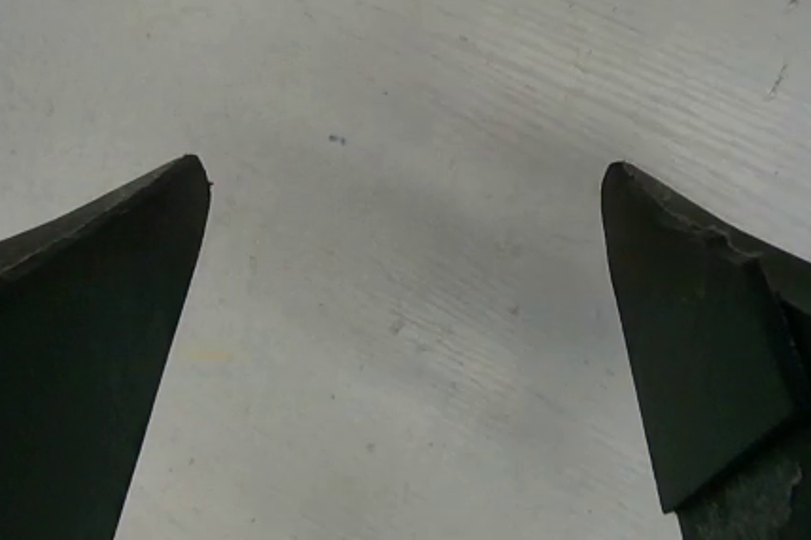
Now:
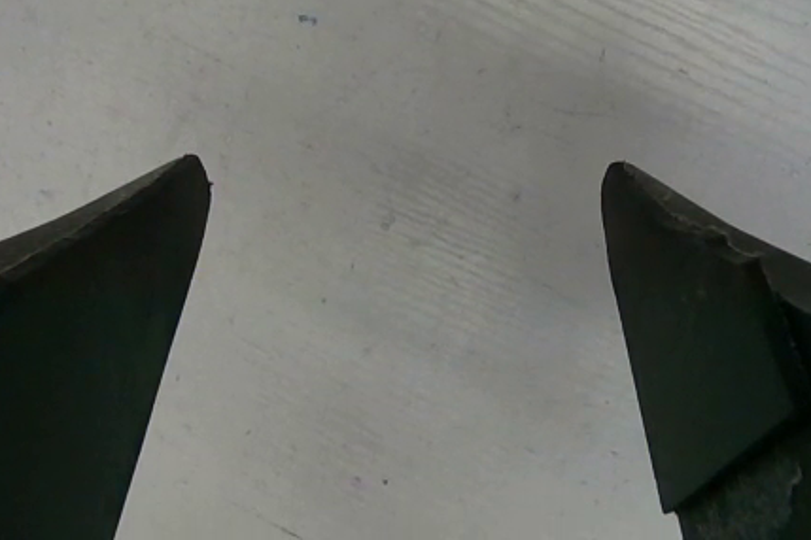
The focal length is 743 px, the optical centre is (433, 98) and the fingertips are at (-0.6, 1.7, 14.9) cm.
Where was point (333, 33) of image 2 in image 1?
[359, 153]
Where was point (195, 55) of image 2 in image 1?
[234, 164]
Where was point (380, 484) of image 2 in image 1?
out of view
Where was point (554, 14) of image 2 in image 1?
[557, 150]
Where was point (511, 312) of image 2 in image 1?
[505, 420]
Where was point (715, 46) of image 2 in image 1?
[697, 187]
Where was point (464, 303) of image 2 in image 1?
[462, 407]
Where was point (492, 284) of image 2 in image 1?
[489, 392]
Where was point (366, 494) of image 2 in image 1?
out of view
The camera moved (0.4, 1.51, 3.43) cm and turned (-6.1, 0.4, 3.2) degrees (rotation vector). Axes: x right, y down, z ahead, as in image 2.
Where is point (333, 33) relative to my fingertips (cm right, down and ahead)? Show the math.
In image 1: (359, 153)
Lens distortion: small
With the camera's turn undone = (359, 153) rotated by (6.1, -0.4, -3.2) degrees = (355, 78)
Disparity in y = 78 - 33 = 45 px
Pixels from centre = 78 - 98 = -20 px
Depth = (focal length × move down - pixels from centre × move ahead) / disparity = (743 × 1.51 - (-20) × 3.43) / 45 = (1121.93 - (-68.6)) / 45 = 1190.53 / 45 = 26.5 cm
Right of the camera = (x - centre x) × depth / focal length = (333 - 433) × 26.5 / 743 = -3.6 cm
Down from the camera = (y - centre y) × depth / focal length = (33 - 98) × 26.5 / 743 = -2.3 cm
From the fingertips = (right, down, depth) - fingertips = (-3.6, -2.3, 26.5) - (-0.6, 1.7, 14.9) = (-3.0, -4.0, 11.6) cm
Is that point where the fingertips would close? no
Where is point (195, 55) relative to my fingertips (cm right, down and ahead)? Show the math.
In image 1: (234, 164)
Lens distortion: small
With the camera's turn undone = (234, 164) rotated by (6.1, -0.4, -3.2) degrees = (231, 96)
Disparity in y = 96 - 55 = 41 px
Pixels from centre = 96 - 98 = -2 px
Depth = (focal length × move down - pixels from centre × move ahead) / disparity = (743 × 1.51 - (-2) × 3.43) / 41 = (1121.93 - (-6.86)) / 41 = 1128.79 / 41 = 27.5 cm
Right of the camera = (x - centre x) × depth / focal length = (195 - 433) × 27.5 / 743 = -8.8 cm
Down from the camera = (y - centre y) × depth / focal length = (55 - 98) × 27.5 / 743 = -1.6 cm
From the fingertips = (right, down, depth) - fingertips = (-8.8, -1.6, 27.5) - (-0.6, 1.7, 14.9) = (-8.2, -3.3, 12.6) cm
Is that point where the fingertips would close? no
